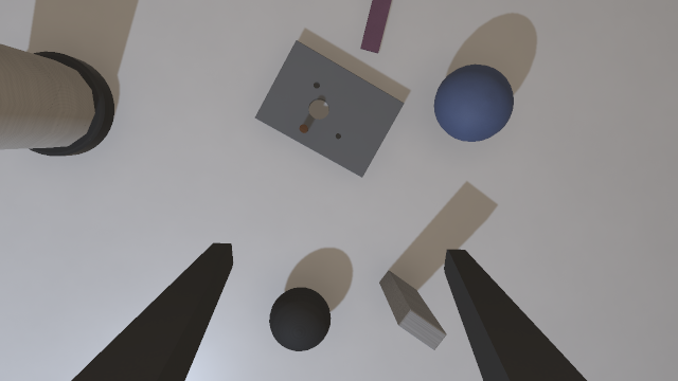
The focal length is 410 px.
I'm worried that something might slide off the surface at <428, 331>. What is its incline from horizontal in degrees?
about 1 deg
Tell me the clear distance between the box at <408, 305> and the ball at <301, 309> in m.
about 0.05 meters
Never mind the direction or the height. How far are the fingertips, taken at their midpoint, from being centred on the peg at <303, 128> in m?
about 0.06 meters
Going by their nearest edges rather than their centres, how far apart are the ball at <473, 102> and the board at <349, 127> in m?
about 0.03 meters
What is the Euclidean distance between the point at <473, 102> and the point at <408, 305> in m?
about 0.17 meters
